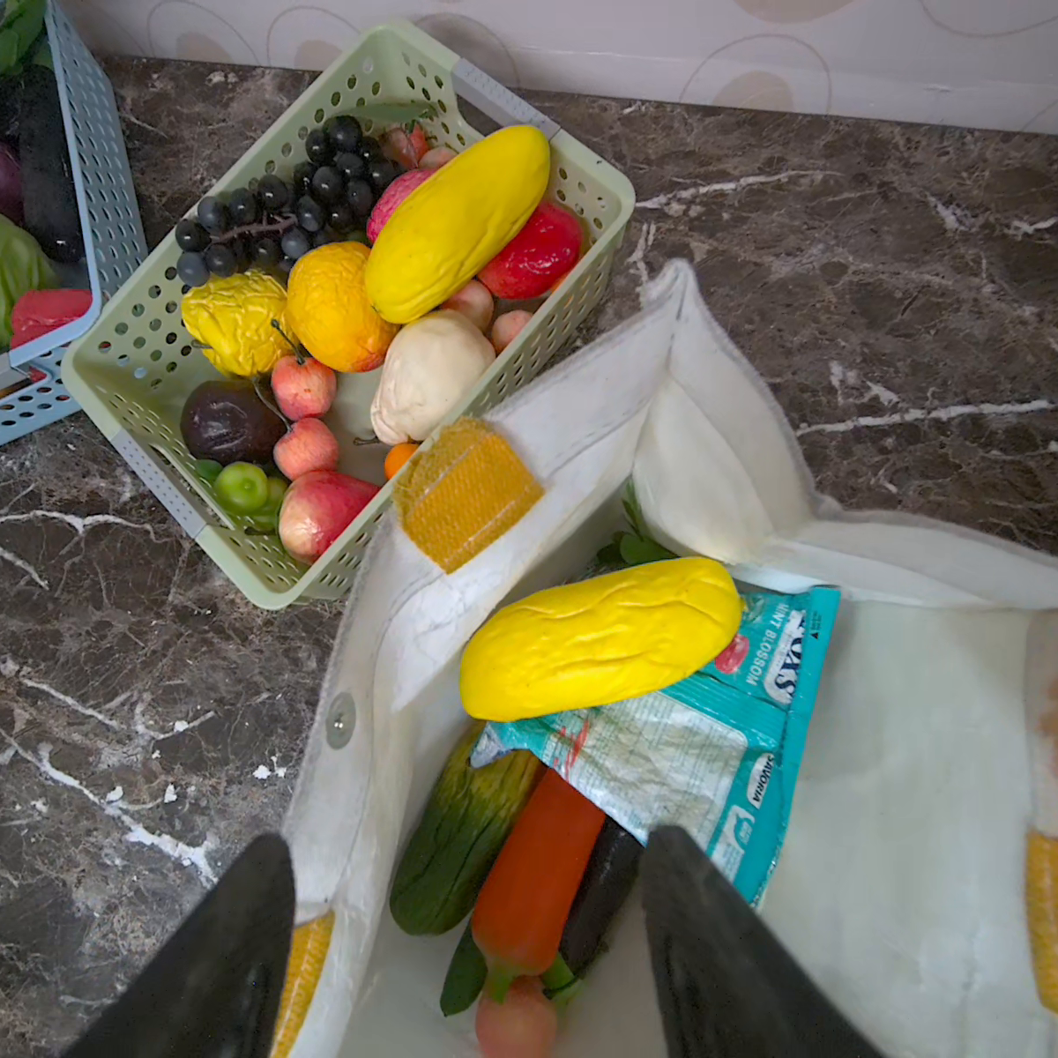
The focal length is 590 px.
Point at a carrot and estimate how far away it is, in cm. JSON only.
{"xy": [532, 883], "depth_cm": 27.8}
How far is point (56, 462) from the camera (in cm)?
43.8
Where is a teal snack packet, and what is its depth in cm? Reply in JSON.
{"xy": [691, 755], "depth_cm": 24.5}
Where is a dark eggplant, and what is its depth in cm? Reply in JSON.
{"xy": [44, 160], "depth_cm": 44.0}
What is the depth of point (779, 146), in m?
0.41
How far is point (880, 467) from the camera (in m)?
0.36
